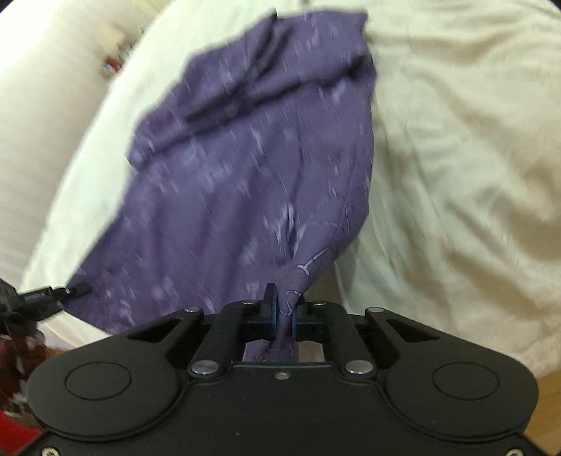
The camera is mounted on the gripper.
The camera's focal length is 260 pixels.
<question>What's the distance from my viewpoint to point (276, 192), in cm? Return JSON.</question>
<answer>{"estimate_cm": 24.6}</answer>
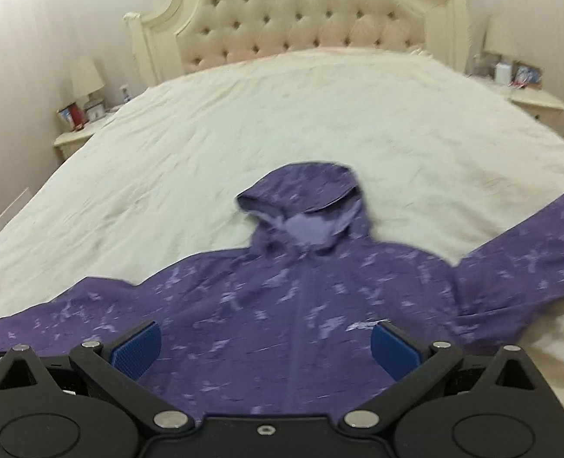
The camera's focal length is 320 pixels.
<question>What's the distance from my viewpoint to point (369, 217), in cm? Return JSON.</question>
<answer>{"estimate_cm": 51.6}</answer>
